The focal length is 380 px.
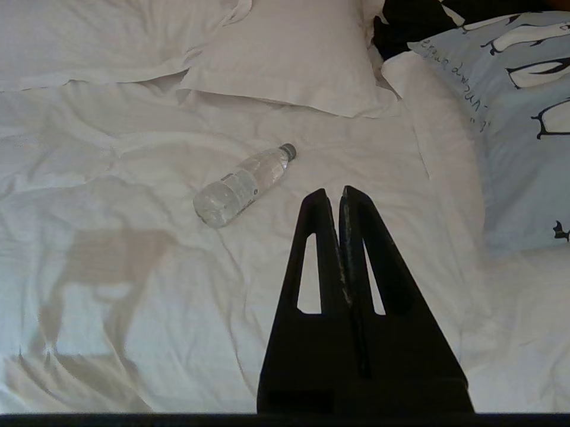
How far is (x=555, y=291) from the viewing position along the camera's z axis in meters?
0.41

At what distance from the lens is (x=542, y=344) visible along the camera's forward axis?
0.40 m

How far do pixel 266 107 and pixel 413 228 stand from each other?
444mm

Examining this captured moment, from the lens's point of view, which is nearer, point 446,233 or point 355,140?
point 446,233

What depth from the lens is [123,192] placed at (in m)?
0.66

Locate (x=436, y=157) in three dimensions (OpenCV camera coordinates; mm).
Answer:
(268, -99, 665)

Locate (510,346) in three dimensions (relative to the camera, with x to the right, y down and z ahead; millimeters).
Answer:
(253, 149, 412)

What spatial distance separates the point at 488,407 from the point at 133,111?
834 mm

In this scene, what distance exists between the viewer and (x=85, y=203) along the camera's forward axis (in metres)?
0.64

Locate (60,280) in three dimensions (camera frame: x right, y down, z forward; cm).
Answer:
(-30.1, 9.1, 53.6)

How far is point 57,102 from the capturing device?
893mm

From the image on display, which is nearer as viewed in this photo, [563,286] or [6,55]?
[563,286]

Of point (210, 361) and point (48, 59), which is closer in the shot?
point (210, 361)

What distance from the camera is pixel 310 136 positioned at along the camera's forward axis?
0.78 meters

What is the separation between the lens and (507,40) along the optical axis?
564 millimetres

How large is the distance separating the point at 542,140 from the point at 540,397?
0.28 metres

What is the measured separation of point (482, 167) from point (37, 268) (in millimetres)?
614

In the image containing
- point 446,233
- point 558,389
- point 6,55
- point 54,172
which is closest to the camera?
point 558,389

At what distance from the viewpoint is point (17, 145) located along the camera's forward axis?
0.78 meters

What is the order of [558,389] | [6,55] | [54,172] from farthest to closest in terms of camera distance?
[6,55], [54,172], [558,389]

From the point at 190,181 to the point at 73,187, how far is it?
0.645ft

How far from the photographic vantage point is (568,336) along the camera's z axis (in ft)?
1.27

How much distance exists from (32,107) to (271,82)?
535 mm
